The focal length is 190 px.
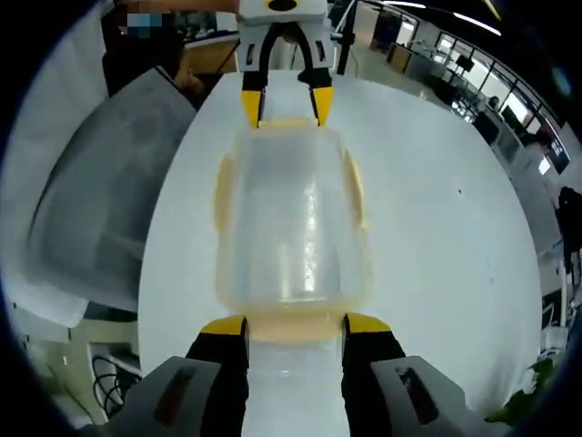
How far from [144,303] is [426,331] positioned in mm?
377

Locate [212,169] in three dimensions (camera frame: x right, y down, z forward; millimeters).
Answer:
(-126, -84, 275)

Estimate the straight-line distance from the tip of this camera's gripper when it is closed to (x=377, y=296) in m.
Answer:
0.13

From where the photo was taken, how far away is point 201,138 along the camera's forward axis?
309 millimetres

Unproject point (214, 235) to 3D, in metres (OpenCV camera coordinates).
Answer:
(-0.099, 0.015, 0.229)

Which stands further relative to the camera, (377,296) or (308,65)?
(377,296)

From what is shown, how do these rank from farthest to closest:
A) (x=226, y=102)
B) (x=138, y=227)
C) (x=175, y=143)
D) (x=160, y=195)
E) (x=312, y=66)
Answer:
1. (x=226, y=102)
2. (x=175, y=143)
3. (x=160, y=195)
4. (x=138, y=227)
5. (x=312, y=66)

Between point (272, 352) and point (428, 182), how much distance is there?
38.4cm

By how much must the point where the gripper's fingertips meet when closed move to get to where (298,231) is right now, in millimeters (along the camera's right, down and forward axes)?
(-5, -47, 68)

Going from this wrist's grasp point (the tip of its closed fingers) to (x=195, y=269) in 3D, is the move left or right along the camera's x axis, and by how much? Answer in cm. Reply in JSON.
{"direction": "left", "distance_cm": 12.9}

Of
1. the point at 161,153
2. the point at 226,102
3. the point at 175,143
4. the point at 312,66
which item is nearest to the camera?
the point at 312,66

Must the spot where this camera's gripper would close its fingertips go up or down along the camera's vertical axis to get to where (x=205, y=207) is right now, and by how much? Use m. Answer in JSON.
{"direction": "up", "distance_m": 0.078}

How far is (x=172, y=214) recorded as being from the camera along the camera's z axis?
23.7 centimetres

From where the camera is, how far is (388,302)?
0.20 metres

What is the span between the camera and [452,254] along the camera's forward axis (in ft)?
0.78

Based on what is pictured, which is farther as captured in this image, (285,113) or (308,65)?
(285,113)

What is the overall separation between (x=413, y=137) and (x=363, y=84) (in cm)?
28.9

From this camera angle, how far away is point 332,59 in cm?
14.0

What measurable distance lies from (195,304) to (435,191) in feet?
1.41

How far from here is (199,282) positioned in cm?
20.1

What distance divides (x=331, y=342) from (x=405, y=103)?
693mm

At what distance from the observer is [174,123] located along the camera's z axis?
310 mm

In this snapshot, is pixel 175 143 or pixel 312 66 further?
pixel 175 143

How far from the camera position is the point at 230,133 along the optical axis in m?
0.32

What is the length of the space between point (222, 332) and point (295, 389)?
0.498 ft

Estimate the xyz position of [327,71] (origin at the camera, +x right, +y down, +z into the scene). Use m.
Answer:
(0.036, -0.155, 0.150)

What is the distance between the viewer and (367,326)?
3.36 inches
